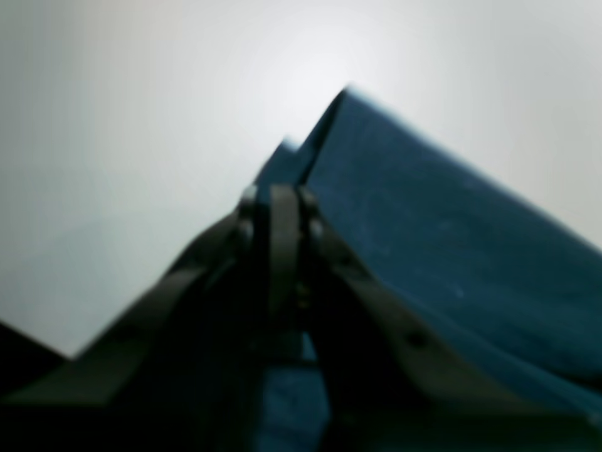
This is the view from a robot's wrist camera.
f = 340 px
<question>Give me the range from the camera to point [466, 101]. Report lengths in cm.</question>
<answer>Its depth is about 18.3 centimetres.</answer>
<question>Farther one, point [190, 229] or point [405, 360]?</question>
<answer>Point [190, 229] is farther.</answer>
<question>Farther one, point [302, 218] or point [278, 59]?</question>
<answer>That's point [278, 59].</answer>
